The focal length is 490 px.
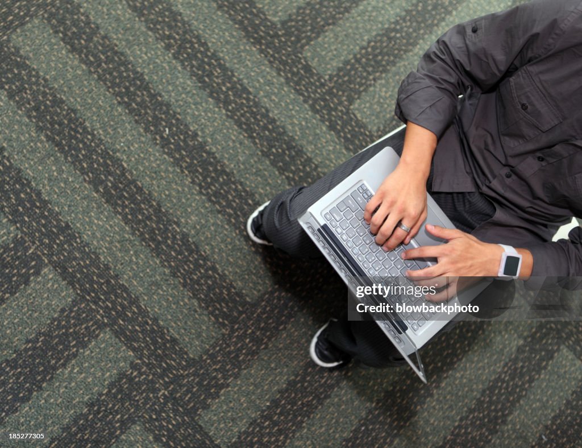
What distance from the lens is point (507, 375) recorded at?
138 cm

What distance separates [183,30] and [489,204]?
0.95m

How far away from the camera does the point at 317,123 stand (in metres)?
1.40

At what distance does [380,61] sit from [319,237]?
0.76 meters

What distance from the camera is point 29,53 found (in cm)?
132

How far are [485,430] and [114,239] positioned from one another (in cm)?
115

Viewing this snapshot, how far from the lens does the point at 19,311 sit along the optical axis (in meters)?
1.23

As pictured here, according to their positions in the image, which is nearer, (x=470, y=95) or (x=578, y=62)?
(x=578, y=62)

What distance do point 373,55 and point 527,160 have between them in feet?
2.23

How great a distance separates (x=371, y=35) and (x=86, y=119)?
856 millimetres

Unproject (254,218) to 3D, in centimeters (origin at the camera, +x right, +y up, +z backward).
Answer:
(-10, 2, -130)

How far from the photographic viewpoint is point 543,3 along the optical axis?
0.82m

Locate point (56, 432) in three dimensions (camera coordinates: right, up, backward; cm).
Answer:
(-58, -52, -121)

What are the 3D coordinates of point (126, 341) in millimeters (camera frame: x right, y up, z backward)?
(-424, -304, -1253)

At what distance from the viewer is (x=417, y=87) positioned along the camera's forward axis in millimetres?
925

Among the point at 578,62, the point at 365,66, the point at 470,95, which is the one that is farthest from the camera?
the point at 365,66

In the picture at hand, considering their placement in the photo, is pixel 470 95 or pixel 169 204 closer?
pixel 470 95

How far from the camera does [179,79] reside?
1362mm

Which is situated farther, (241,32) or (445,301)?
(241,32)

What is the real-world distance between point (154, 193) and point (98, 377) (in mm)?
494

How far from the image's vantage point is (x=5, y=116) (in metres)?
1.30

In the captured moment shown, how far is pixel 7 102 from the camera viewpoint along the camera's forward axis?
1.30 metres

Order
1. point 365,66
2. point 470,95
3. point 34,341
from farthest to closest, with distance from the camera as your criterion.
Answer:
point 365,66 > point 34,341 > point 470,95
